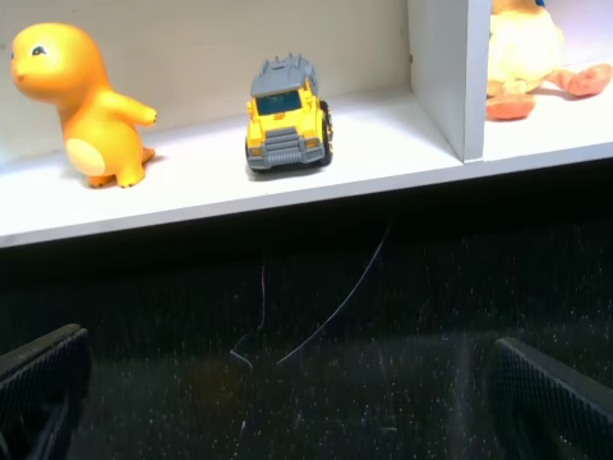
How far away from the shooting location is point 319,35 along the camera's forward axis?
423 mm

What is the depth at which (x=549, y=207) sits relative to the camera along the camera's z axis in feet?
1.252

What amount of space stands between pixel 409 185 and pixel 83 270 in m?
0.345

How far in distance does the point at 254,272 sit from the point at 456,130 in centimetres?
20.1

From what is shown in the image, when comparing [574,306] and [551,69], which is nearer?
[574,306]

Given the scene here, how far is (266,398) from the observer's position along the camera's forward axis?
0.264 meters

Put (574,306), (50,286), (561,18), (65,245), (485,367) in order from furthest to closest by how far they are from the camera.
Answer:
(65,245) > (50,286) > (561,18) > (574,306) > (485,367)

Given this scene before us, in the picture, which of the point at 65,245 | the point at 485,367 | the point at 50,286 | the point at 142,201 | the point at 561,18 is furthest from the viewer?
the point at 65,245

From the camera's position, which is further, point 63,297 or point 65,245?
point 65,245

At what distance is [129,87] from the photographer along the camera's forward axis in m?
0.452

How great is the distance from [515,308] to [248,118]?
31.7 centimetres

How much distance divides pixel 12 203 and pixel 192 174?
192 mm

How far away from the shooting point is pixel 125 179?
1.168ft

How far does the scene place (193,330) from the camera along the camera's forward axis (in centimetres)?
32.4

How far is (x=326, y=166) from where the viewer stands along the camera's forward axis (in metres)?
0.320

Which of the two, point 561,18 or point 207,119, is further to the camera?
point 207,119

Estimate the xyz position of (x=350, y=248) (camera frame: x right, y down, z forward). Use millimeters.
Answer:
(39, 17, 382)

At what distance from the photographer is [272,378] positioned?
27.6cm

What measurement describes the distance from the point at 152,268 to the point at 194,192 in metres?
0.126

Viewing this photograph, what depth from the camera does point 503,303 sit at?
30.0 centimetres

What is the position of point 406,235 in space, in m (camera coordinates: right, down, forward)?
(0.089, 0.005, 0.383)

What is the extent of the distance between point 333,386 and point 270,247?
6.71 inches

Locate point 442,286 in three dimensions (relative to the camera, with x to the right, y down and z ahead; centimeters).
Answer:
(10.2, 4.3, 32.3)
